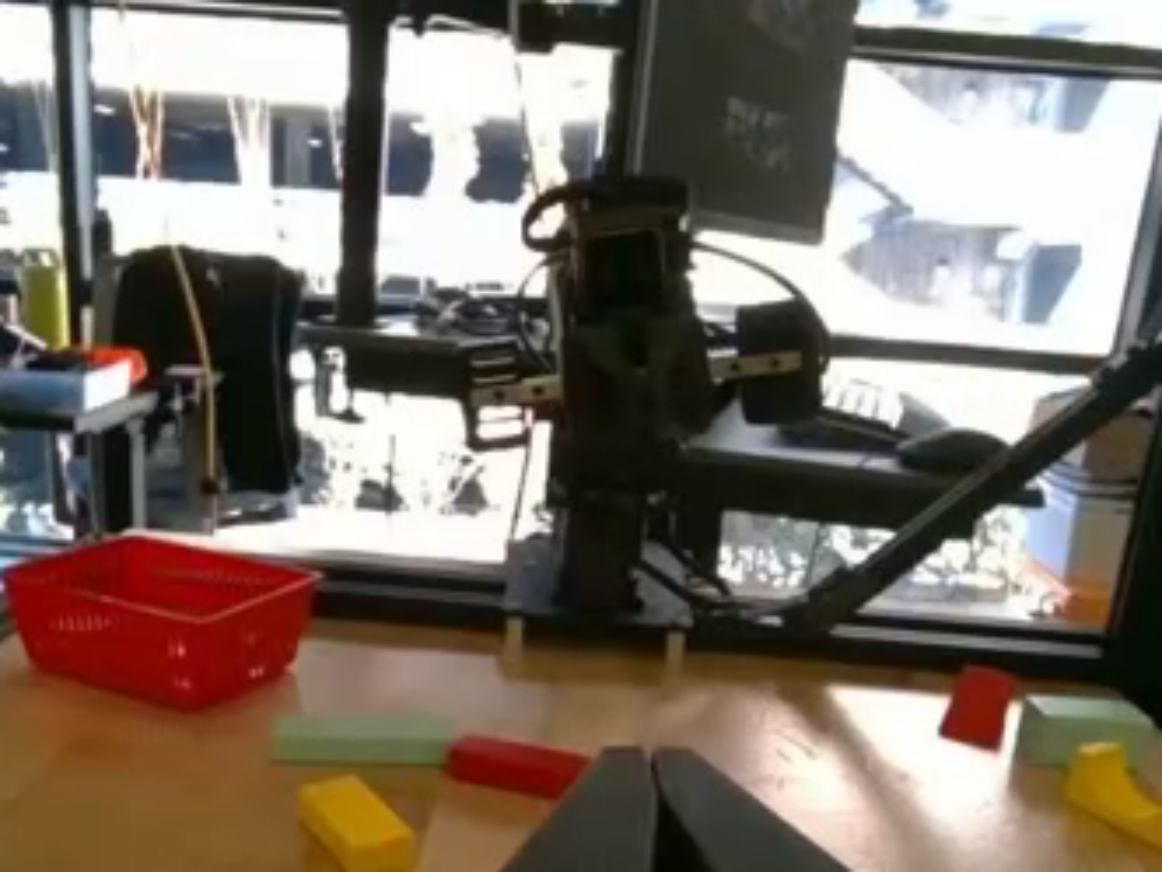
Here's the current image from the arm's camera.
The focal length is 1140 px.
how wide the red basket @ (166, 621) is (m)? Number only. 0.168
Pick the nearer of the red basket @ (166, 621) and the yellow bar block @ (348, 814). yellow bar block
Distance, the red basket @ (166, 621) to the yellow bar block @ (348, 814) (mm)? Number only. 187
